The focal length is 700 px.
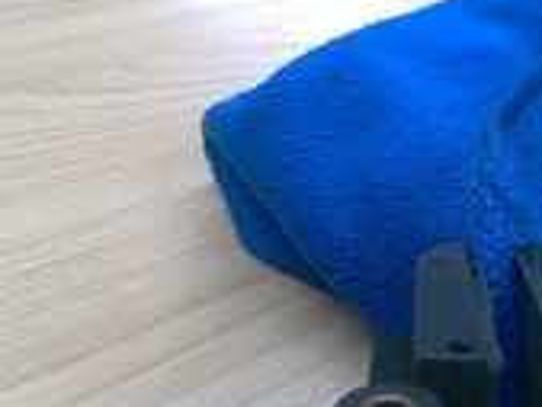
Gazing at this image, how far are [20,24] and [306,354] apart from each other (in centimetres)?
16.7

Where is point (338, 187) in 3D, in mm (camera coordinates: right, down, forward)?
(15, -3, 150)

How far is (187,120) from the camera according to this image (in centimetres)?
23.2

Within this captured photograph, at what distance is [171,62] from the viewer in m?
0.254

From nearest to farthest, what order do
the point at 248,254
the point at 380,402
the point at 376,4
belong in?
the point at 380,402
the point at 248,254
the point at 376,4

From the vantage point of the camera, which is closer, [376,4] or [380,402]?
[380,402]

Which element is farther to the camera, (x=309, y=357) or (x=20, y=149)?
(x=20, y=149)

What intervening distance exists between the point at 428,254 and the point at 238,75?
0.503 feet

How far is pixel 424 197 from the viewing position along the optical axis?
0.128 metres

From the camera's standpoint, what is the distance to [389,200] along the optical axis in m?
0.137

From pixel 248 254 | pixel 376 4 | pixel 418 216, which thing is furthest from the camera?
pixel 376 4

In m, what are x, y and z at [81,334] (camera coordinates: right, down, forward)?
(-0.044, 0.032, 0.176)

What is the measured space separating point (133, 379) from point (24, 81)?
0.120 m

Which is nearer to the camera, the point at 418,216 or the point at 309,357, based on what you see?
the point at 418,216

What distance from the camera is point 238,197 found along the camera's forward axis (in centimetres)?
18.6

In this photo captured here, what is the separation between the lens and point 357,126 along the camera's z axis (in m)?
0.151

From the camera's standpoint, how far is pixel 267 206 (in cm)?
17.0

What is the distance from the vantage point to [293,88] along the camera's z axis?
16.6cm

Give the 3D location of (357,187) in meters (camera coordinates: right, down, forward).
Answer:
(0.018, -0.003, 0.145)

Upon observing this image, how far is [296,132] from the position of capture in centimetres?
16.1

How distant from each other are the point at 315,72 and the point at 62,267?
0.269 feet
